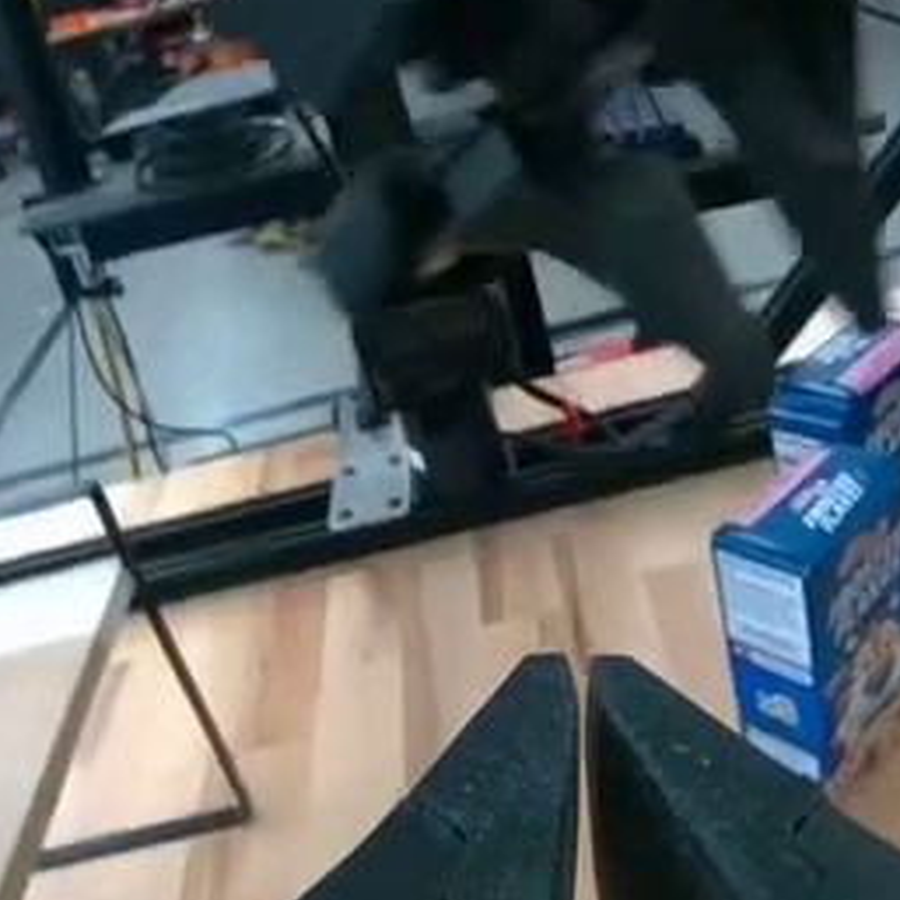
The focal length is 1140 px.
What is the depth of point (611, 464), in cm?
67.0
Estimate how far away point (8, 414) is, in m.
3.400
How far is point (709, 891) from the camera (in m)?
0.066
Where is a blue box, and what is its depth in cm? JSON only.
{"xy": [821, 558], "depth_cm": 38.8}
